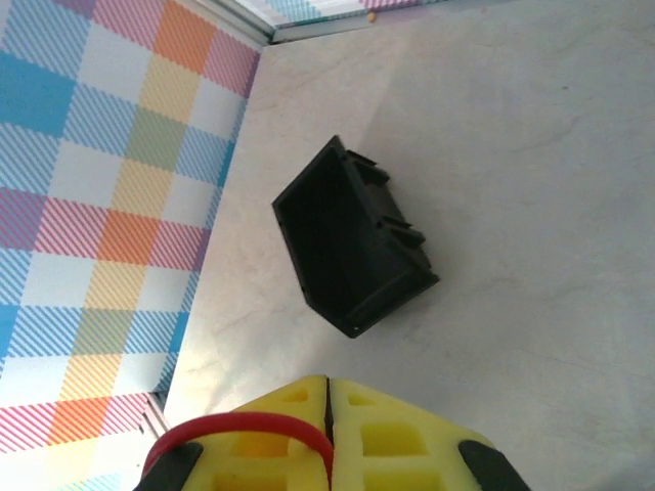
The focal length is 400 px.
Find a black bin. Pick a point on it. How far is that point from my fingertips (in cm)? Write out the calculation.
Where the fingertips would meet: pixel (329, 398), depth ≈ 9.3 cm
Black bin: pixel (358, 256), depth ≈ 48.0 cm
Forward = object depth - fingertip depth = 48.0 - 9.3 = 38.7 cm
Right of the fingertips ≈ 4.1 cm
Down from the fingertips ≈ -2.4 cm
Straight-line distance = √(forward² + right² + down²) = √(38.7² + 4.1² + (-2.4)²) = 39.0 cm
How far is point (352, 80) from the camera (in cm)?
53.8
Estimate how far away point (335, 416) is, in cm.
7.1
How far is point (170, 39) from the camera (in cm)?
64.9
